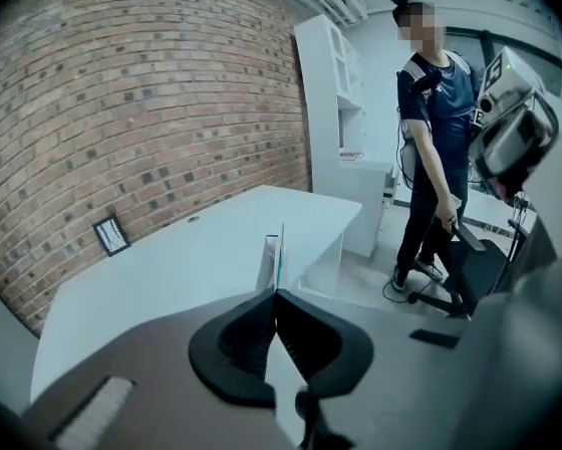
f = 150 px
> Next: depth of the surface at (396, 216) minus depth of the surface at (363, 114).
roughly 40.1 centimeters
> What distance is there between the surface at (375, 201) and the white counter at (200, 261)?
roughly 114.7 centimeters
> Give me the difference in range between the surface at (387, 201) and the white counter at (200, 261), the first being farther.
roughly 58.2 centimeters
